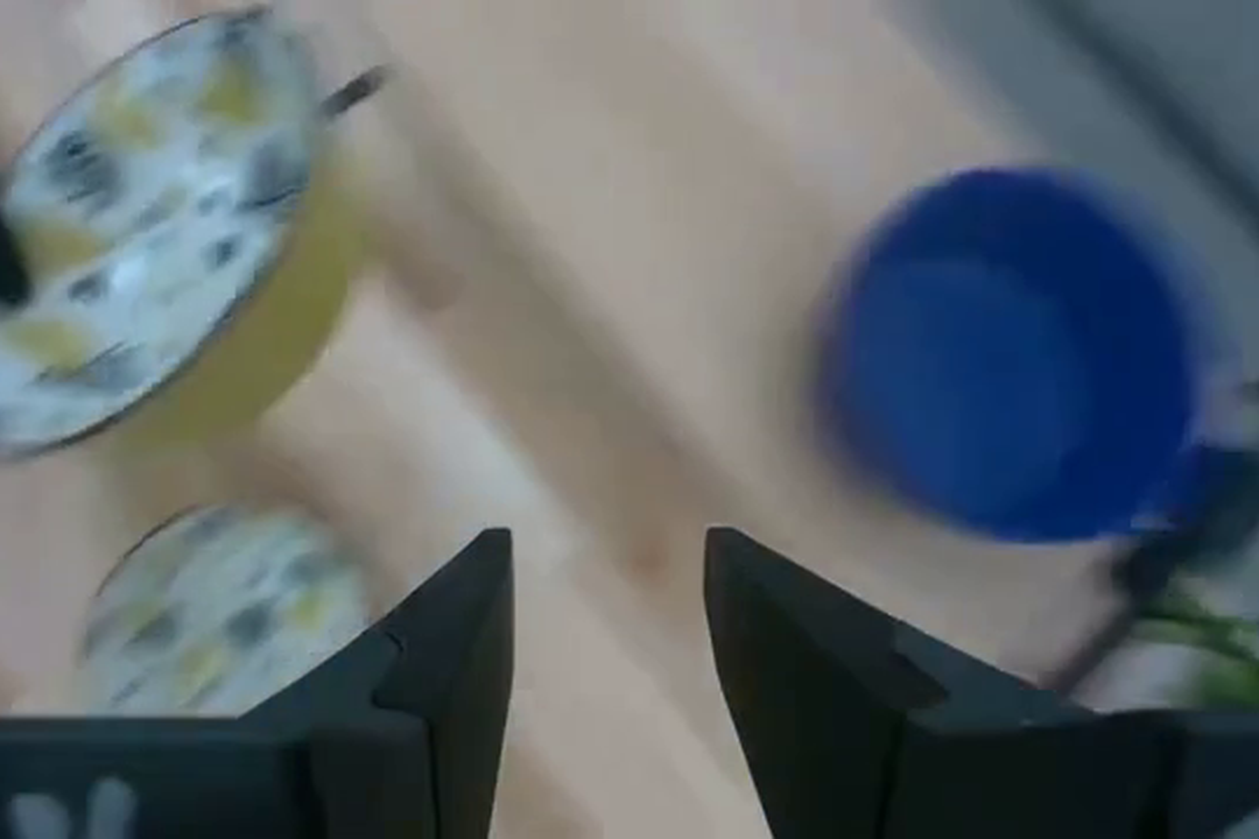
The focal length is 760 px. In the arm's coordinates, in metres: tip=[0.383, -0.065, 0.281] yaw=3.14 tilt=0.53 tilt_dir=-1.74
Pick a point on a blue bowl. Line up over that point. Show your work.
Blue bowl: pixel (1013, 350)
Spot straight below the gripper: (504, 550)
Gap right in the image ≈ 0.175 m
Gap up in the image ≈ 0.071 m
Image right, in the arm's axes = (cos(yaw), sin(yaw)) = (cos(3.14), sin(3.14)) = (-1.000, 0.002)
Image up, in the arm's axes = (-sin(yaw), cos(yaw)) = (-0.002, -1.000)
Move = gap right × image right + gap up × image up = 0.175 × (-1.000, 0.002) + 0.071 × (-0.002, -1.000) = (-0.175, -0.071) m
Goal = tip + move = (0.383, -0.065) + (-0.175, -0.071) = (0.208, -0.136) m
Distance to move = √((-0.175)² + (-0.071)²) = 0.189 m
Lined up to begin with (within 0.02 m)? 0.189 ≥ 0.02, so no
